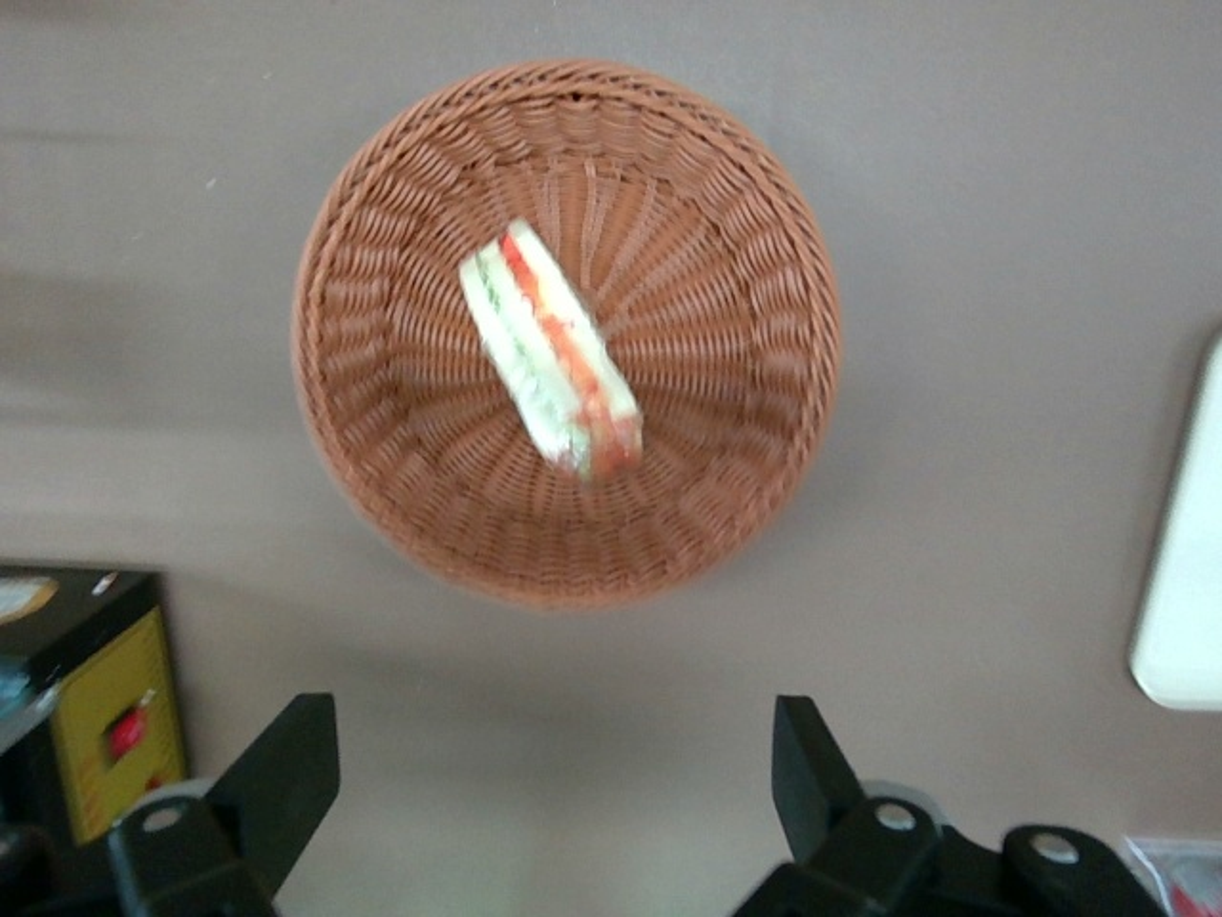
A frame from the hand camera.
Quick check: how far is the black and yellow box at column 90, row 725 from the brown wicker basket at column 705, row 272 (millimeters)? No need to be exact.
444

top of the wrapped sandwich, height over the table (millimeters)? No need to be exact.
120

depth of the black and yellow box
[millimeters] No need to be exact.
429

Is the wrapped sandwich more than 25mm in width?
Yes

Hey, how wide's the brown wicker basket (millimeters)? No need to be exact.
290

